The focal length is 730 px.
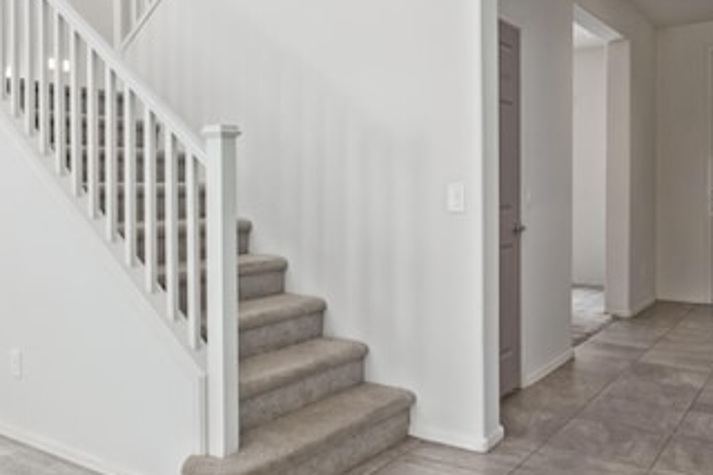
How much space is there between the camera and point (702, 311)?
6.45 meters

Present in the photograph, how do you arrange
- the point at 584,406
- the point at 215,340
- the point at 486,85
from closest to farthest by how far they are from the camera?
1. the point at 215,340
2. the point at 486,85
3. the point at 584,406

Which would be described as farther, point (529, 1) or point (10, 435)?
point (529, 1)

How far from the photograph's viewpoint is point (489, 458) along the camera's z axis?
308cm

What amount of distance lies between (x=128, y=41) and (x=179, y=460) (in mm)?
2665

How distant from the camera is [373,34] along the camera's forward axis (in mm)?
3276

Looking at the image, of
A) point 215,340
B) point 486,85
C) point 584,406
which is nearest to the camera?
point 215,340

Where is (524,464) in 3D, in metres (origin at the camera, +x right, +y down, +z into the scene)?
(0.67, 0.90, 3.02)

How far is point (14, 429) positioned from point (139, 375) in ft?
3.08

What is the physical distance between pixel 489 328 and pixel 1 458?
2080 mm

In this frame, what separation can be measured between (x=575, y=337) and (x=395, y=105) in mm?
2891

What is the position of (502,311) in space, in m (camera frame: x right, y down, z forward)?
(0.76, 0.37, 3.88)

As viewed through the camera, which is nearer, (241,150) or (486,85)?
(486,85)

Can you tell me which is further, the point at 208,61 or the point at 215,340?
the point at 208,61

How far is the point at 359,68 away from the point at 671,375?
2.60m

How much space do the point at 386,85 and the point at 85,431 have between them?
6.30 feet

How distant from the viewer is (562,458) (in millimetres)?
3096

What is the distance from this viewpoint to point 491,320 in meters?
3.15

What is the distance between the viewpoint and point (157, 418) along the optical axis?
271cm

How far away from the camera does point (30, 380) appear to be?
3183 millimetres

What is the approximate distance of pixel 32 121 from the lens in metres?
3.15

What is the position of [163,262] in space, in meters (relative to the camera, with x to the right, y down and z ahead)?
(-0.86, 0.10, 3.27)

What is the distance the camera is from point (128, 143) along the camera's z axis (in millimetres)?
2763
